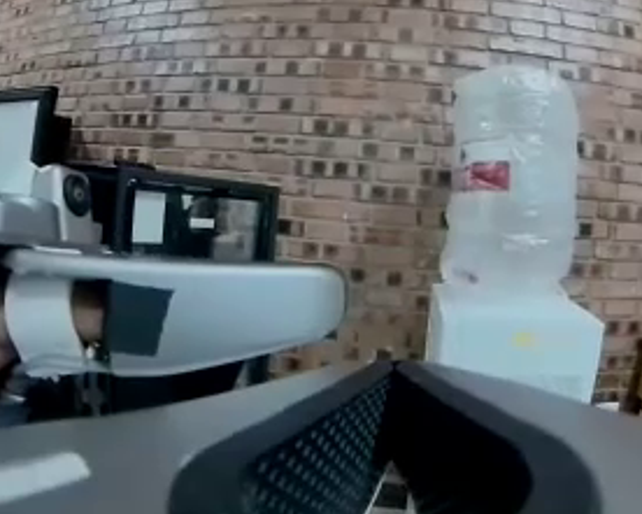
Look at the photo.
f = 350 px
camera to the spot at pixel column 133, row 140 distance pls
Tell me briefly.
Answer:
Maybe 1.134 meters.
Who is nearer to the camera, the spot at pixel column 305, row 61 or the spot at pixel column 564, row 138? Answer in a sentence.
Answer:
That would be the spot at pixel column 564, row 138.
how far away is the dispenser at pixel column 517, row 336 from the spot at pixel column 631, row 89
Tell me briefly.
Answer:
Around 0.893 meters, point to point.
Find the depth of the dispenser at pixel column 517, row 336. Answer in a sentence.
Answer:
It's 0.529 meters away.
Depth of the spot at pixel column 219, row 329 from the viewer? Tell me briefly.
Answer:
Approximately 0.115 meters.
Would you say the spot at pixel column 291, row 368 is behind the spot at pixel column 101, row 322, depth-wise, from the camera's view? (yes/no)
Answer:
yes
